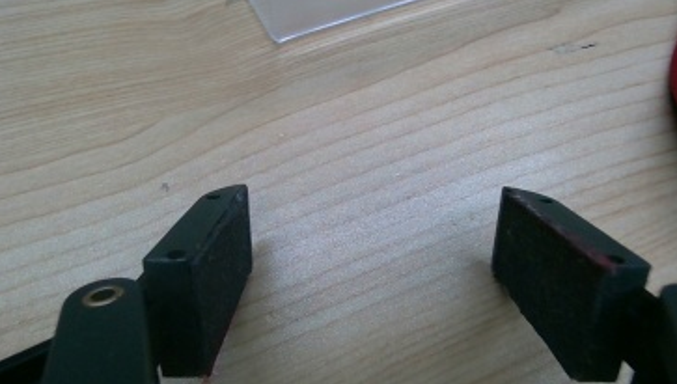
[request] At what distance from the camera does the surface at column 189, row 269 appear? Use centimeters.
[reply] It's 7.2 cm away.
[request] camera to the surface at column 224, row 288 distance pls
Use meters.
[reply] Approximately 0.088 m.
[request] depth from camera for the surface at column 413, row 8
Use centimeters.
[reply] Around 20.9 cm.
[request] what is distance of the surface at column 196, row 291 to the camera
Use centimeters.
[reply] The camera is 7.3 cm from the surface at column 196, row 291.
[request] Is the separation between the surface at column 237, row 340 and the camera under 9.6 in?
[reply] yes
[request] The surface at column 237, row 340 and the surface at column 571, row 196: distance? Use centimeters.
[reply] Roughly 14.3 cm.
